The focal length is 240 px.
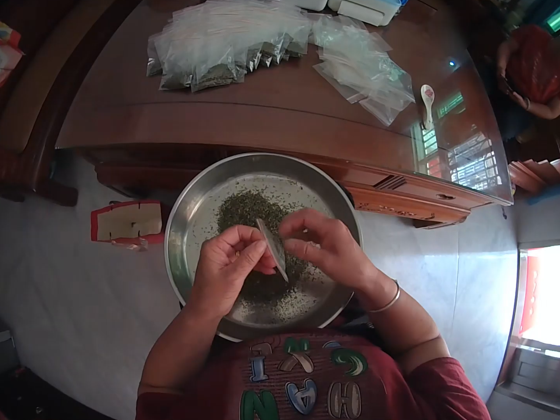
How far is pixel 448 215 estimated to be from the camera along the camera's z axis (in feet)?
2.33

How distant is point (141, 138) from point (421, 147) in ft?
12.14

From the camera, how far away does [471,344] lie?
36.19 inches

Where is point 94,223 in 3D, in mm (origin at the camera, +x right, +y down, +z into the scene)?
(-592, 29, 592)

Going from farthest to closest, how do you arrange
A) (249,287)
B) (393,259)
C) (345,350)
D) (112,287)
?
(393,259) → (112,287) → (249,287) → (345,350)

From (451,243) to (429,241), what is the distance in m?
0.19

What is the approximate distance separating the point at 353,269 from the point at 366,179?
1.529ft

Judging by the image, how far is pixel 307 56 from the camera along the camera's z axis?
463 millimetres

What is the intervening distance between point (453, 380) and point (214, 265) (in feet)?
0.98

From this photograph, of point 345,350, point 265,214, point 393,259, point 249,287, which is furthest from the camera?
point 393,259

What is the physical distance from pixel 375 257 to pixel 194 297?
882 millimetres

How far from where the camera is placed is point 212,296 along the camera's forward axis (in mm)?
228

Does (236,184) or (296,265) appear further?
(236,184)

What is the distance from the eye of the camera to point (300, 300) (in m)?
0.39

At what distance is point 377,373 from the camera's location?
0.19 m

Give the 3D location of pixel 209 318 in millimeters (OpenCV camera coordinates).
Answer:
(-79, 117, 234)

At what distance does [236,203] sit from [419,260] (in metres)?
0.93

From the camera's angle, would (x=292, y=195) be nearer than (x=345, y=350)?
No

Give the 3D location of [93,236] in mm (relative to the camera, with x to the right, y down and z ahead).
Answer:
(-582, 69, 571)

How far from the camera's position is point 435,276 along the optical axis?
0.96 m

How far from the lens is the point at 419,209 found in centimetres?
69.2

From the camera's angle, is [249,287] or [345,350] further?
[249,287]

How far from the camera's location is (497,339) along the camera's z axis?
960 mm
